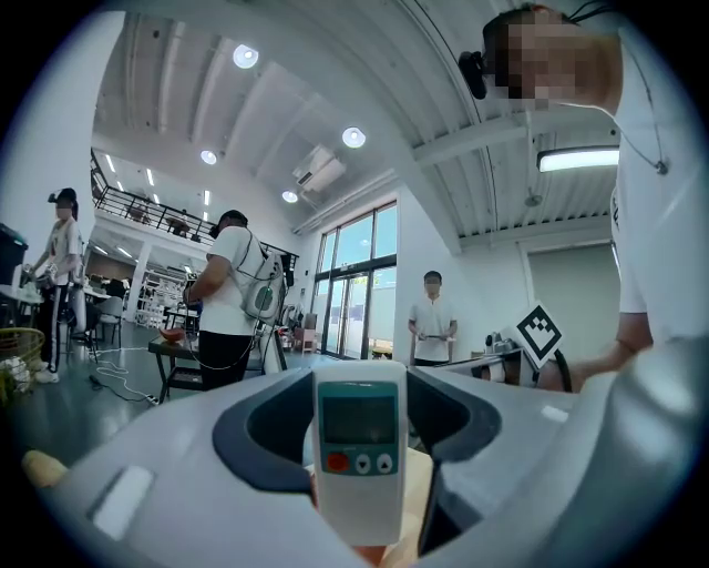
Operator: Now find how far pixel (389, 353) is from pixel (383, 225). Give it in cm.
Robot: Close to 322.7cm.
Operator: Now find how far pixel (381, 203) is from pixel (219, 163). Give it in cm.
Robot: Close to 587.2cm.
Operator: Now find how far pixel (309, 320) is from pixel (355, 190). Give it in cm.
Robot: Close to 421.4cm.
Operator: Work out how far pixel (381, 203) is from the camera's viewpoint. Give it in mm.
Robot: 4418mm or so.
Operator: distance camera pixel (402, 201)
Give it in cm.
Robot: Roughly 377.8cm from the viewpoint.
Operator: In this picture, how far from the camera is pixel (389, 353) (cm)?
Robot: That's 313.6cm.
